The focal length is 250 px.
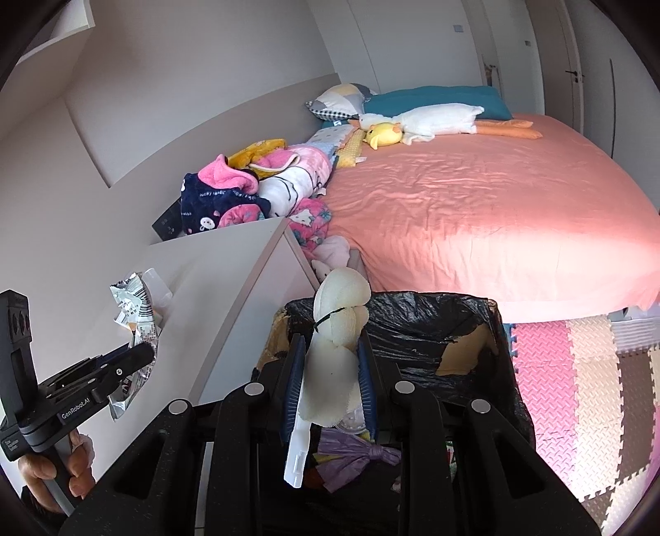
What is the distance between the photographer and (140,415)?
215 millimetres

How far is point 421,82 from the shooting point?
6.374 ft

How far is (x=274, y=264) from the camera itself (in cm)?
38.2

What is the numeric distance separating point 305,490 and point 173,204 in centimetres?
83.3

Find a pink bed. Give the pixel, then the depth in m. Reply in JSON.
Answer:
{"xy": [474, 205], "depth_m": 0.711}

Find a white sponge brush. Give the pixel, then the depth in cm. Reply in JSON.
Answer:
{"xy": [338, 330], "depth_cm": 11.8}

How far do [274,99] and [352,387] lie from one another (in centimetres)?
152.6

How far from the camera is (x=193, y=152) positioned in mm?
727

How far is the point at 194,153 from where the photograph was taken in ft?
2.394

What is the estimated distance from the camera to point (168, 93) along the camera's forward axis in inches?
22.49

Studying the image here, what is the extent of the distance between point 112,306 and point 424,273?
0.889 metres

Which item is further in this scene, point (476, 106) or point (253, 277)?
point (476, 106)

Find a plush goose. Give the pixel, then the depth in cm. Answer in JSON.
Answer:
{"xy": [432, 117], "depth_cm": 112.3}

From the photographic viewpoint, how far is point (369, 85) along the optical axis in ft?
6.927

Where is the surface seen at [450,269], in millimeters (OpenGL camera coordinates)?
(372, 25, -724)

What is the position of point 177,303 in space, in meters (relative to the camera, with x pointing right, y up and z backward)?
(-0.237, -0.040, -0.343)

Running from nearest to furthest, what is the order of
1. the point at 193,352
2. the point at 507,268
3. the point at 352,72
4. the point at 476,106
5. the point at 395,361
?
the point at 193,352
the point at 395,361
the point at 507,268
the point at 476,106
the point at 352,72

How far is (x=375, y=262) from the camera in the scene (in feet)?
2.617

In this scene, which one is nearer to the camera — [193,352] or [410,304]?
[193,352]

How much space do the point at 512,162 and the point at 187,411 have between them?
123.7cm
